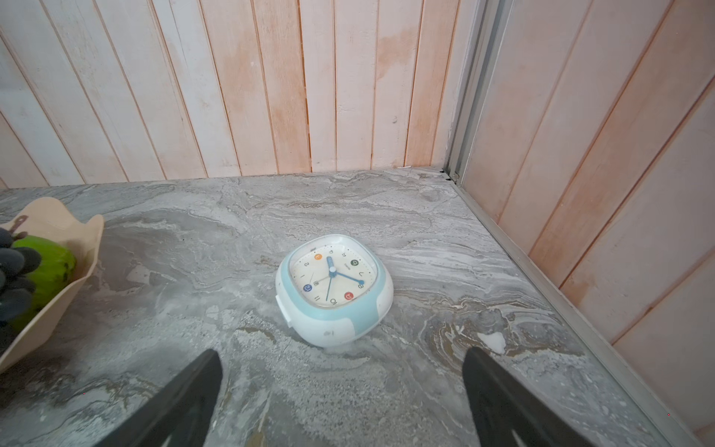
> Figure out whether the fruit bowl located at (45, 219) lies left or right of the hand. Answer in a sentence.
The side of the gripper that the fruit bowl is on is the left.
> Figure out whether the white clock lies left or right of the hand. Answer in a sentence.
The side of the gripper that the white clock is on is the left.
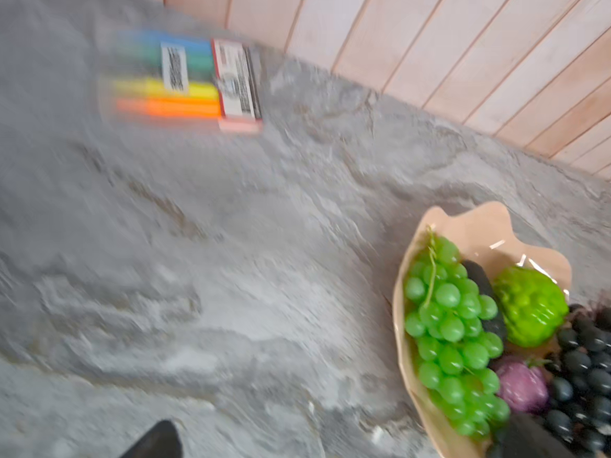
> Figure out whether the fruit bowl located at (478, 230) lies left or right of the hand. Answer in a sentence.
The side of the gripper that the fruit bowl is on is the right.
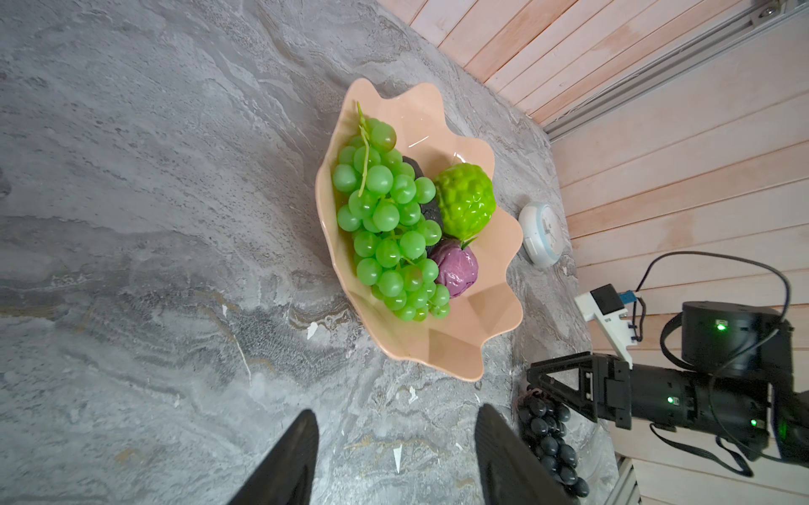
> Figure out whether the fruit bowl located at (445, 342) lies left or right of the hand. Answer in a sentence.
The side of the gripper that the fruit bowl is on is the right.
